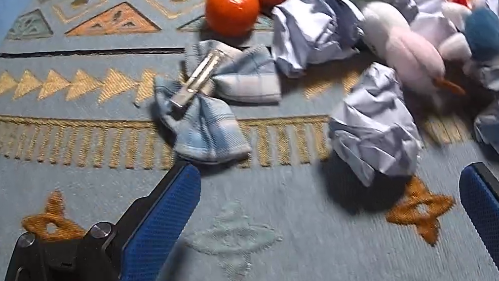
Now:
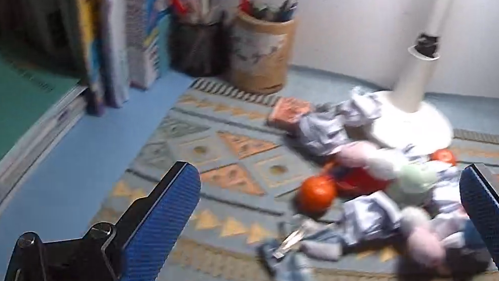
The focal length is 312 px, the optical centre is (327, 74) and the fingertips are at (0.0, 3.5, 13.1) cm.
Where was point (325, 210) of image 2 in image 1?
[247, 31]
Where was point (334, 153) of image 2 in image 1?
out of view
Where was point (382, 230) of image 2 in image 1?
[338, 42]
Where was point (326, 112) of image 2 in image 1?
out of view
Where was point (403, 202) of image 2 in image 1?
out of view
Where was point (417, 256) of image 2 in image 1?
[407, 70]
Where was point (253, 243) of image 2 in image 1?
[144, 99]
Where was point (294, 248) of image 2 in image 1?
[204, 90]
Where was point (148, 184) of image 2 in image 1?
[14, 63]
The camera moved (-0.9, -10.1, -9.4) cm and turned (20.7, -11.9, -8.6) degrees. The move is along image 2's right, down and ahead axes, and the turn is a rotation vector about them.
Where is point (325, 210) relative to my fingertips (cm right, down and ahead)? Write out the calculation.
Match in image 1: (247, 31)
Lens distortion: too large to triangulate
Estimated depth: about 30.8 cm
Right of the camera: about -0.2 cm
Down from the camera: about 14.4 cm
Offset = (right, down, depth) - fingertips = (-0.2, 14.4, 30.8) - (0.0, 3.5, 13.1) = (-0.2, 10.9, 17.7) cm
Would closing now pinch that exact spot? no
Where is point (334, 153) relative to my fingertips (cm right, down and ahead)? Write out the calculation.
Match in image 1: out of view, so can't triangulate
Estimated depth: about 37.4 cm
Right of the camera: about 0.8 cm
Down from the camera: about 9.8 cm
Offset = (right, down, depth) - fingertips = (0.8, 9.8, 37.4) - (0.0, 3.5, 13.1) = (0.8, 6.3, 24.3) cm
Would closing now pinch that exact spot? no
